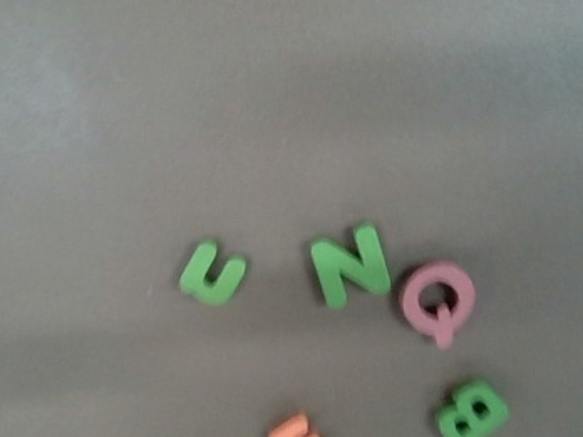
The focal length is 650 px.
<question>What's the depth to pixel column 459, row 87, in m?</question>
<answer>Estimated at 0.286 m.</answer>
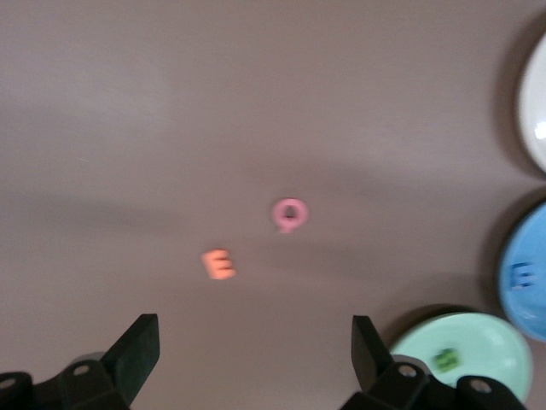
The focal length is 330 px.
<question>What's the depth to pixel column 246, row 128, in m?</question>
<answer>Estimated at 0.342 m.</answer>
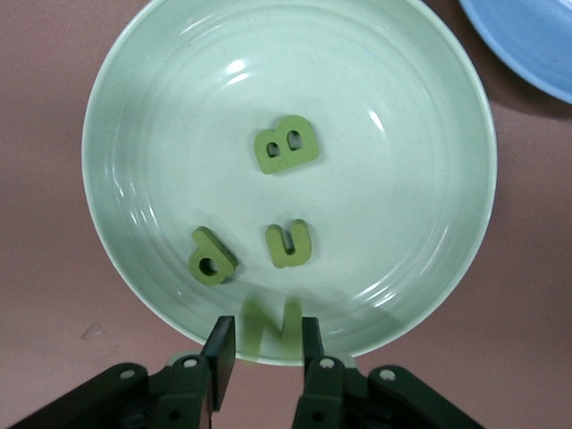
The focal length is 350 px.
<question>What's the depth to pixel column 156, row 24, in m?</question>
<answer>Estimated at 0.152 m.</answer>
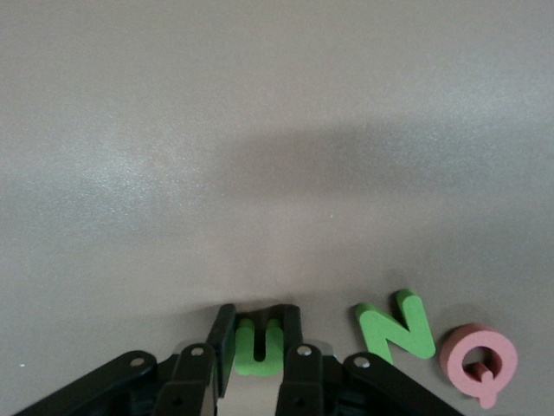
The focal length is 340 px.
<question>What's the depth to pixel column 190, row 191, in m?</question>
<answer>Estimated at 0.152 m.</answer>
